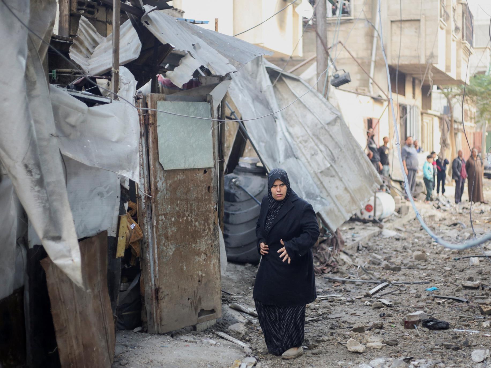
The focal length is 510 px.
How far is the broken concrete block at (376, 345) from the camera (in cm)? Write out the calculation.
Endpoints: (366, 344), (384, 345)
True span ≈ 15.9 cm
Span in pixels = √((384 - 366)² + (345 - 344)²) = 18 px
Depth = focal length · true span / span in pixels = 510 · 15.9 / 18 = 450.5 cm
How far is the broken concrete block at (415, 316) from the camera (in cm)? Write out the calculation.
Endpoints: (406, 317), (426, 314)
True span ≈ 20.6 cm
Span in pixels = √((426 - 406)² + (317 - 314)²) = 20 px
Depth = focal length · true span / span in pixels = 510 · 20.6 / 20 = 525.3 cm
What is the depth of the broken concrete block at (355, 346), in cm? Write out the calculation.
Endpoints: (346, 342), (364, 351)
True span ≈ 16.5 cm
Span in pixels = √((364 - 346)² + (351 - 342)²) = 20 px
Depth = focal length · true span / span in pixels = 510 · 16.5 / 20 = 420.8 cm
